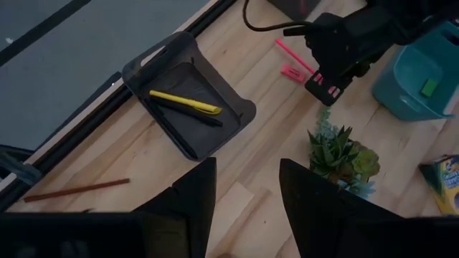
**Question:** Distance the end effector must still advance to draw even with the yellow pen at (208, 108) (centimetres)? Leave out the unit.
**Answer:** 32.4

**Question:** Tell me the distance between the camera and the thin red-brown pencil at (34, 198). Use centimetres. Leave out the unit.
**Answer:** 37.4

**Question:** pointing line of jaws within 3.7 centimetres of the yellow pen at (208, 108)
(yes/no)
**Answer:** No

**Question:** Alignment to the thin red-brown pencil at (34, 198), two components please: lateral and vertical. Use centimetres. Leave out the unit. Positive means right and up.
**Answer:** [-33.2, -17.5]

